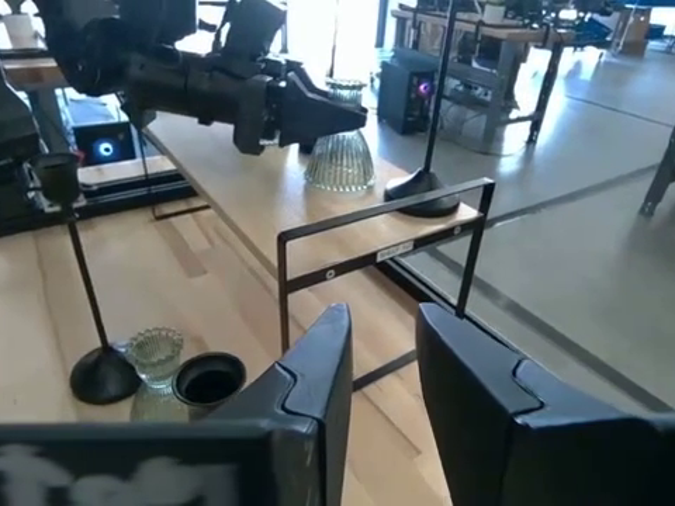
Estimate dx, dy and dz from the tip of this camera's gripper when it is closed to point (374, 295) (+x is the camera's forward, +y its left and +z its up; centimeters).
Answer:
(42.4, -3.0, -3.2)

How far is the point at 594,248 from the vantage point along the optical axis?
2.33 metres

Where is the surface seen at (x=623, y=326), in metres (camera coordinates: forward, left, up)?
(1.815, -1.161, -0.300)

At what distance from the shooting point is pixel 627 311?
1.90m

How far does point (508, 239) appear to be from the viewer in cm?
235.4

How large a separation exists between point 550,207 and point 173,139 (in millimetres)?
2627

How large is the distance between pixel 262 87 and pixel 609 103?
16.305 feet

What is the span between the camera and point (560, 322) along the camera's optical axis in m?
1.82

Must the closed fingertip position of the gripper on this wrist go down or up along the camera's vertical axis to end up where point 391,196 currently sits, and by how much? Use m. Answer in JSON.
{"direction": "up", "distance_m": 0.069}

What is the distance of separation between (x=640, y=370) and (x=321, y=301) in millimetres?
1610

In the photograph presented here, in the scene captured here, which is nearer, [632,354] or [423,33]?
[632,354]

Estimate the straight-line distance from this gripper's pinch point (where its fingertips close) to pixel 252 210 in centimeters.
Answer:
29.5

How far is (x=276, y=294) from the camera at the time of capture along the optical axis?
0.53 m

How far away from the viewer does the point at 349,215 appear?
320 millimetres

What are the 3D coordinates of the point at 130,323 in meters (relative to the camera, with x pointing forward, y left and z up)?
(0.474, 0.212, -0.073)

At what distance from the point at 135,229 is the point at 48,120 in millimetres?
1102

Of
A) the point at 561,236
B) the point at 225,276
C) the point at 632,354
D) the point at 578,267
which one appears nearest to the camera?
the point at 225,276

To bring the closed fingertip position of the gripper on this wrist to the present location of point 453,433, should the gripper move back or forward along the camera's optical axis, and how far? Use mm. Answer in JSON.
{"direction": "back", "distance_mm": 27}

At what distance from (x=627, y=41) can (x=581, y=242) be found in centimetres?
420.5

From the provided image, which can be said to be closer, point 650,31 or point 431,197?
point 431,197

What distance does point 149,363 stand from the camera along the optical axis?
0.32 meters

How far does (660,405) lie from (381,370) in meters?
1.53

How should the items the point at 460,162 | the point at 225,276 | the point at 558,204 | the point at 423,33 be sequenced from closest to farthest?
the point at 225,276
the point at 558,204
the point at 460,162
the point at 423,33

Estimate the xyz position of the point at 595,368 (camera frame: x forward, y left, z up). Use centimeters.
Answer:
(161.6, -93.0, -41.8)

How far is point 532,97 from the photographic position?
364.8 centimetres

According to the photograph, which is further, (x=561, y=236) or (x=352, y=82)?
(x=561, y=236)

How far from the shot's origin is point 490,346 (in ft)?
0.27
